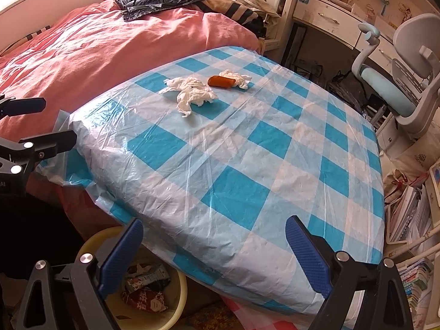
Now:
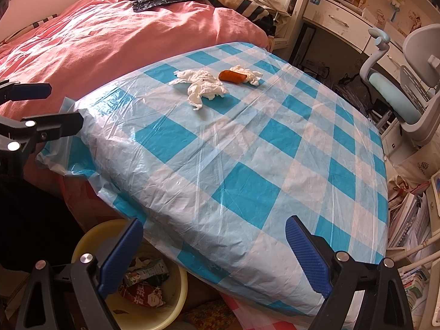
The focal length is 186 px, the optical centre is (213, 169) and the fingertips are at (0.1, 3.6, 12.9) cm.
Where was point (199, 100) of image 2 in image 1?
[188, 107]
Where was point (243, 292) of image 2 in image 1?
[237, 293]
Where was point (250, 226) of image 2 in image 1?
[239, 228]
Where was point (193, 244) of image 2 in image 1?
[185, 246]
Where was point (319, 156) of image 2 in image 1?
[310, 155]
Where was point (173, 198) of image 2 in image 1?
[164, 203]
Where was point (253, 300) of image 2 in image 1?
[249, 301]
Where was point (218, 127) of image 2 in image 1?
[206, 133]
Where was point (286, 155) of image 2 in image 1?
[275, 156]
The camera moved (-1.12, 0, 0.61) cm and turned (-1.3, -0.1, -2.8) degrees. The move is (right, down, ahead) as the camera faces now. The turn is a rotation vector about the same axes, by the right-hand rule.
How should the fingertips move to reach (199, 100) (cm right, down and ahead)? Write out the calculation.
In image 1: (188, 107)
Lens distortion: small
Without the rotation = (188, 107) rotated by (1.3, 0.1, 2.8) degrees = (191, 101)
Disparity in x = 191 − 199 = -8 px, too small to triangulate
Depth by eye ≈ 24.0 cm
Right of the camera ≈ -1.9 cm
Down from the camera ≈ -9.4 cm
From the fingertips = (right, down, depth) − fingertips = (-1.9, -9.4, 24.0) − (0.1, 3.6, 12.9) = (-2.0, -13.0, 11.1) cm
Would the fingertips close on that exact spot? no
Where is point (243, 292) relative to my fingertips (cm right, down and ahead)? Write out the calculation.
In image 1: (237, 293)
Lens distortion: too large to triangulate
Depth by eye ≈ 15.6 cm
Right of the camera ≈ 3.0 cm
Down from the camera ≈ 12.5 cm
From the fingertips = (right, down, depth) − fingertips = (3.0, 12.5, 15.6) − (0.1, 3.6, 12.9) = (2.9, 8.9, 2.7) cm
Would the fingertips close on that exact spot? no
